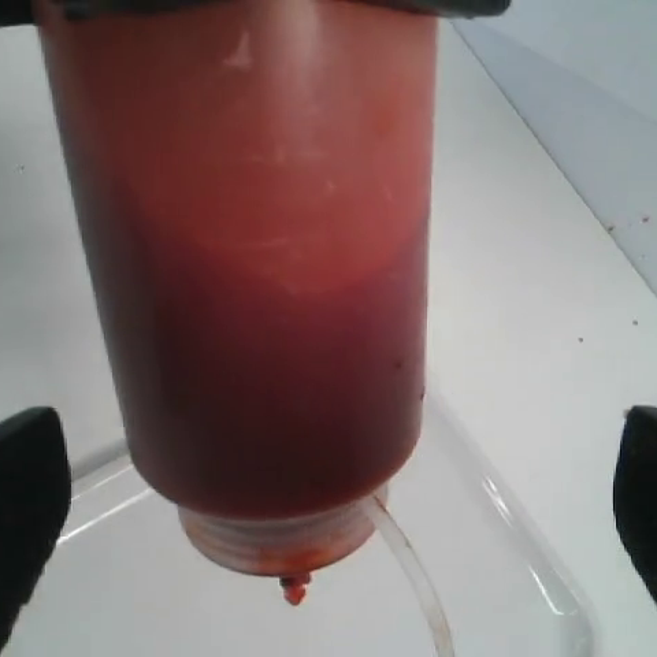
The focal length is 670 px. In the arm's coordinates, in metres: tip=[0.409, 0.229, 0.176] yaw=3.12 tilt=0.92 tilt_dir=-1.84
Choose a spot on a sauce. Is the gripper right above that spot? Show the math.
Sauce: pixel (277, 409)
Spot straight below the gripper: (175, 607)
Offset right in the picture ≈ -0.018 m, ignoring height (the point only appears right of the landing spot because of the viewpoint)
Offset up in the picture ≈ 0.004 m
Picture right, in the arm's axes = (cos(yaw), sin(yaw)) = (cos(3.12), sin(3.12)) = (-1.000, 0.022)
Picture up, in the arm's axes = (-sin(yaw), cos(yaw)) = (-0.022, -1.000)
Move = offset right * picture right + offset up * picture up = -0.018 * (-1.000, 0.022) + 0.004 * (-0.022, -1.000) = (0.018, -0.004) m
New position = tip + move = (0.409, 0.229) + (0.018, -0.004) = (0.427, 0.225) m
Length of the move = sqrt(0.018^2 + (-0.004)^2) = 0.018 m
Lined up (within 0.02 m)? 0.018 < 0.02, so yes
